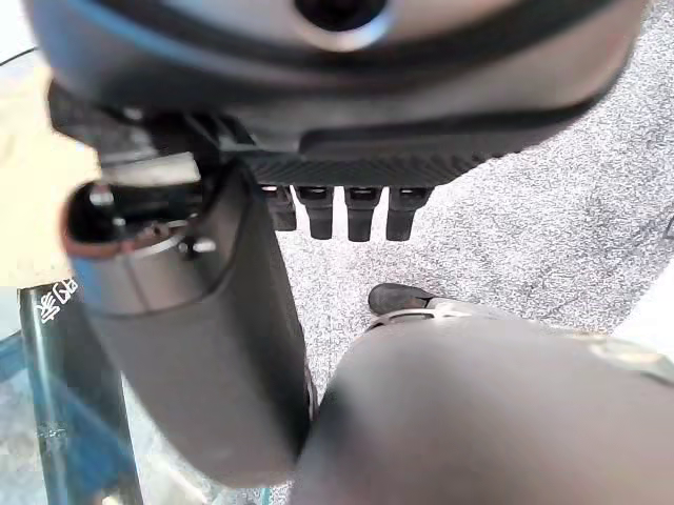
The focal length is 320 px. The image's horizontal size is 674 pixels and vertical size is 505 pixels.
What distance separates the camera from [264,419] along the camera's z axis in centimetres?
7.7

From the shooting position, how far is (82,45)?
0.134 feet

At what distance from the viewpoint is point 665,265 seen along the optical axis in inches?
21.64

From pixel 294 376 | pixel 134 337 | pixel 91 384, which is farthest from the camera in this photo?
pixel 91 384

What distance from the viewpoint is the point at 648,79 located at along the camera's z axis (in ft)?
1.879

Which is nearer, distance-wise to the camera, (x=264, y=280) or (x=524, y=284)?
(x=264, y=280)

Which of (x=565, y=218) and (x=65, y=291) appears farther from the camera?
(x=565, y=218)

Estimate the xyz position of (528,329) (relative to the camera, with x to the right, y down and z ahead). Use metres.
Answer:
(0.058, 0.020, 0.095)

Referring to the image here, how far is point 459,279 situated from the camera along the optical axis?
0.583 m

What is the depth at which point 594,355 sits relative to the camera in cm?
8.3

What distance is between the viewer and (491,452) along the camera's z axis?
78mm

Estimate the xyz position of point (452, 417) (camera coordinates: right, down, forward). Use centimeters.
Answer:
(2.7, 3.5, 7.2)

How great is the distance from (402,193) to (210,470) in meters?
0.102

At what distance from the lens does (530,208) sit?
0.576m

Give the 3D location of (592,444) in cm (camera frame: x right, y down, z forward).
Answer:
(6.4, 4.5, 7.7)

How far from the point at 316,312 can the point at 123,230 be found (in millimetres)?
563

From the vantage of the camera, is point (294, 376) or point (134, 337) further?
point (294, 376)

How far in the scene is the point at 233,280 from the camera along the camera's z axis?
0.190ft

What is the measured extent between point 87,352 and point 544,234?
681 mm

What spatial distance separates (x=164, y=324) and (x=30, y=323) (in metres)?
0.364

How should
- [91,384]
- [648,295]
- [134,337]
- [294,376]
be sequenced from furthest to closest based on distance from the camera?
[648,295]
[91,384]
[294,376]
[134,337]

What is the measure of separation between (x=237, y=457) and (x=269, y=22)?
0.092 meters

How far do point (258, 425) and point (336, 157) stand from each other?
65 millimetres
